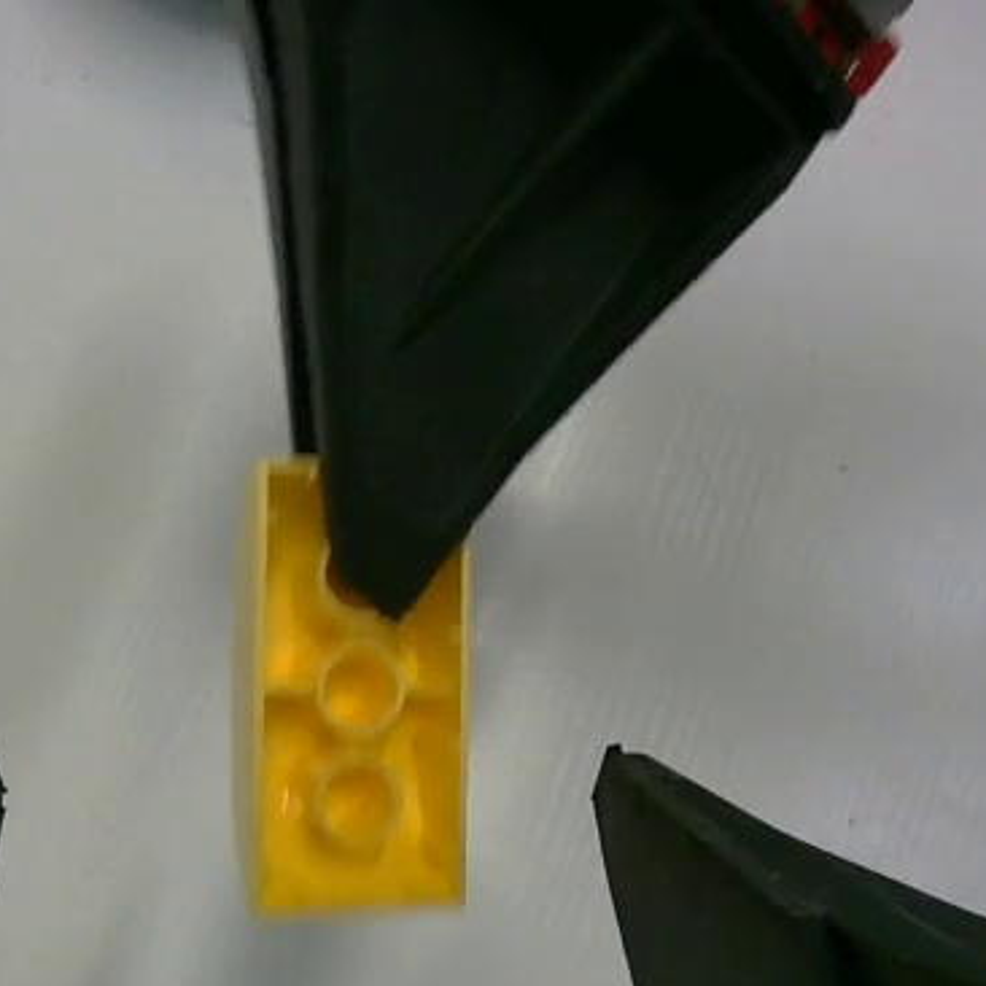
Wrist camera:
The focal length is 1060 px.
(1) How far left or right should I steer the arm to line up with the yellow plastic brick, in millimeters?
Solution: 8 right
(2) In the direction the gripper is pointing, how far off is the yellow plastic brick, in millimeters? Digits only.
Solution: 8
